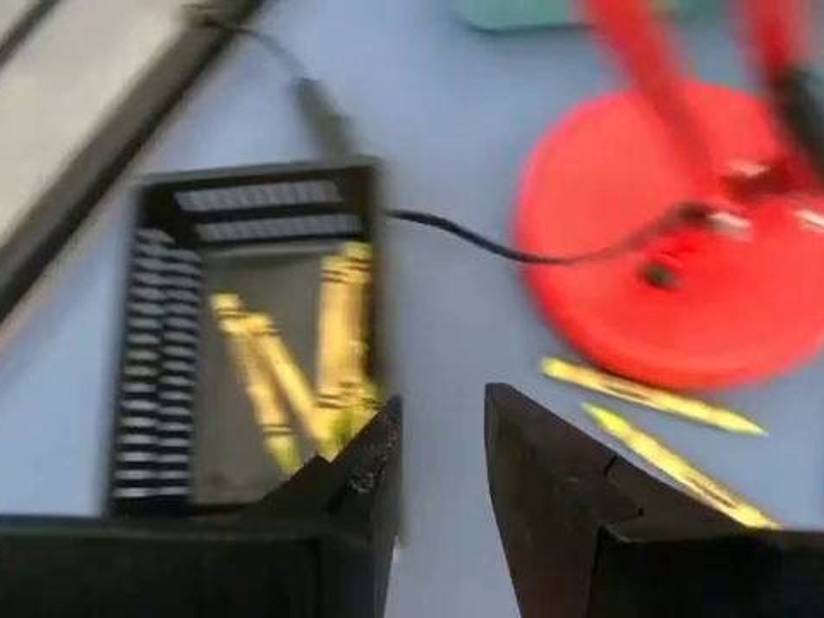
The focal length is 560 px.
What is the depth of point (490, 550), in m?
0.235
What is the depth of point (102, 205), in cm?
29.6
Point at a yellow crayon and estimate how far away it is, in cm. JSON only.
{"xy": [575, 375], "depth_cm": 24.6}
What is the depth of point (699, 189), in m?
0.177
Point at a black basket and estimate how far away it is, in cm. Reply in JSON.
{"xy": [263, 215], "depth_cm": 26.0}
